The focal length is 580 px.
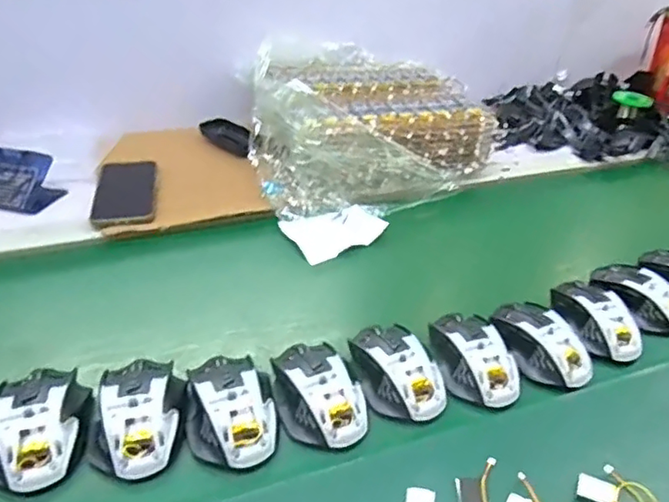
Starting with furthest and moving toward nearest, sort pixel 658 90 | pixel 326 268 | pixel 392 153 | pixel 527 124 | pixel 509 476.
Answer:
1. pixel 658 90
2. pixel 527 124
3. pixel 392 153
4. pixel 326 268
5. pixel 509 476

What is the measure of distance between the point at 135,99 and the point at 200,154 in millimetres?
395

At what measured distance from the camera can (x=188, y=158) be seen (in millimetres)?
901

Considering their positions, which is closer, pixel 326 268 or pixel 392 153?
pixel 326 268

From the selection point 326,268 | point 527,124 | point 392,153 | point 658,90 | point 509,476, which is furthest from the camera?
point 658,90

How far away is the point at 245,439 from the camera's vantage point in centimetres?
48.4

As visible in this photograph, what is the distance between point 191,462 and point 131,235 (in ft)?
1.144

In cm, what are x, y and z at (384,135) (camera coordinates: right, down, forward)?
(6.9, -15.8, 79.6)

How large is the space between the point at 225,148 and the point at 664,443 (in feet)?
2.375

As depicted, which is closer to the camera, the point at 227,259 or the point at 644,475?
the point at 644,475

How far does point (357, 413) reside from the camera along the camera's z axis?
0.506m

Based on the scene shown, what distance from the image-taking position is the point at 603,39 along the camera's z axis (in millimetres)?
1151

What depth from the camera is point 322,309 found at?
75.6cm

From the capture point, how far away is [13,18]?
0.949 meters

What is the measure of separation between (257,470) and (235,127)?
622mm

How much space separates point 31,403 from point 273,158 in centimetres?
45.0

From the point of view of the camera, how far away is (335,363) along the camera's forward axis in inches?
20.83

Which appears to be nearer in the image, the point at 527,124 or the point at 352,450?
the point at 352,450

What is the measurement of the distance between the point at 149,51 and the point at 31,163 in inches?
17.00

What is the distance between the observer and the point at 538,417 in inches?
20.46

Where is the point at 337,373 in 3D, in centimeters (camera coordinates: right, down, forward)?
(0.3, 10.9, 52.2)

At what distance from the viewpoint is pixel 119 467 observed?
47.3cm

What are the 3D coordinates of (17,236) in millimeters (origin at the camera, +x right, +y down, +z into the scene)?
(-409, -18, 785)
